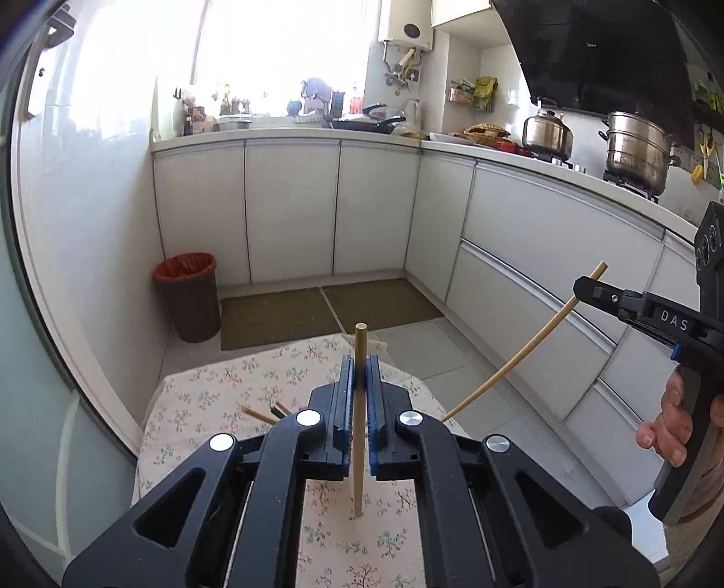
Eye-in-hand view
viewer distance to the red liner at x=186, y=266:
98.3 centimetres.
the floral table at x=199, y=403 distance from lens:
46.3 centimetres.
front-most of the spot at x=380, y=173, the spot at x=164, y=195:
The spot at x=164, y=195.
